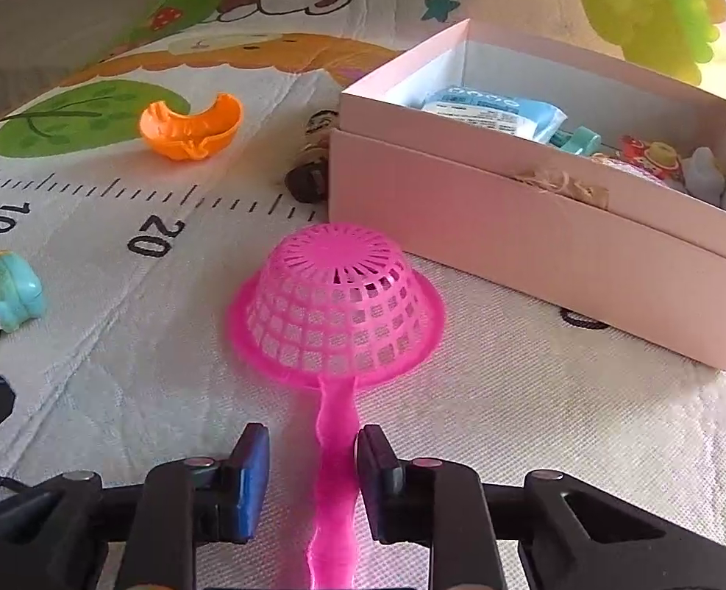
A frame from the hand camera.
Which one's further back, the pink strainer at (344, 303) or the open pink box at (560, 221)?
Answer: the open pink box
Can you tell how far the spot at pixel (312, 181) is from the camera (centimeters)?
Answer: around 26.9cm
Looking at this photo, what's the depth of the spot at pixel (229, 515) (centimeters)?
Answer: around 9.0cm
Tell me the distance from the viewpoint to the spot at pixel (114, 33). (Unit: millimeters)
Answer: around 800mm
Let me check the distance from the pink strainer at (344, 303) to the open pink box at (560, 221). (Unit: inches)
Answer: around 3.8in
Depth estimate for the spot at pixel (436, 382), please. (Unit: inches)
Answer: around 7.6in
